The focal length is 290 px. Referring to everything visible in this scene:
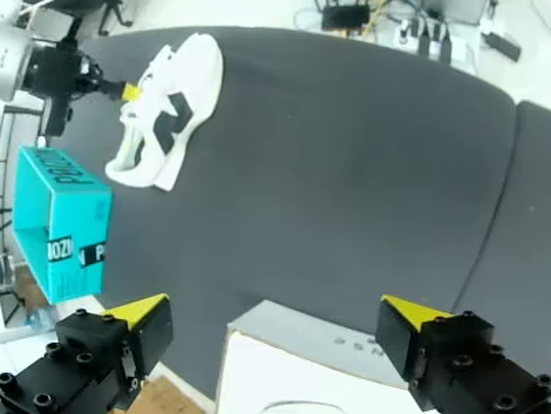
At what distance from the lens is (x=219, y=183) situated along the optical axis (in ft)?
1.525

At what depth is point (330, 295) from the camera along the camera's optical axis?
0.393m

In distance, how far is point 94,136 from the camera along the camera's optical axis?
638 mm

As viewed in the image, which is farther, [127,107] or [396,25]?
[396,25]

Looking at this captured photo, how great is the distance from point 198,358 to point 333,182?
421 millimetres

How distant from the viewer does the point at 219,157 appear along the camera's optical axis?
0.463m

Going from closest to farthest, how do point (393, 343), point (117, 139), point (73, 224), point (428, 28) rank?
point (393, 343) < point (73, 224) < point (117, 139) < point (428, 28)

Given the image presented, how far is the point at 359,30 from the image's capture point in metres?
0.942

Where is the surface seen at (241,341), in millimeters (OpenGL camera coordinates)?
(-46, -182, -361)

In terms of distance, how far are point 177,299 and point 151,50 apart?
1.756 feet

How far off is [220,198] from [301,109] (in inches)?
7.51

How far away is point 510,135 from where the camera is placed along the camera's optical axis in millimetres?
278

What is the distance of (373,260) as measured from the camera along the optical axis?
0.366m

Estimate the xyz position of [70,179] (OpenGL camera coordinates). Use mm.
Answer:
(-476, 57, -552)

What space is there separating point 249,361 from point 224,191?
27.2 cm

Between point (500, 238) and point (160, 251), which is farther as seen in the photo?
point (160, 251)

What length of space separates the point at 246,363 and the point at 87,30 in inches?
125.02

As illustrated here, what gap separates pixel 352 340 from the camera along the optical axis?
35.0 centimetres

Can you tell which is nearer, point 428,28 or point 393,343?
point 393,343

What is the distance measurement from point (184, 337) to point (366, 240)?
398 mm

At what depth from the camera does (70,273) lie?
0.541 m

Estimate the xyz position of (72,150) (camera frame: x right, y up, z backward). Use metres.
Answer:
(-0.607, 0.159, -0.700)

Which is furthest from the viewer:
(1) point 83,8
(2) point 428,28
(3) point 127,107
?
(1) point 83,8
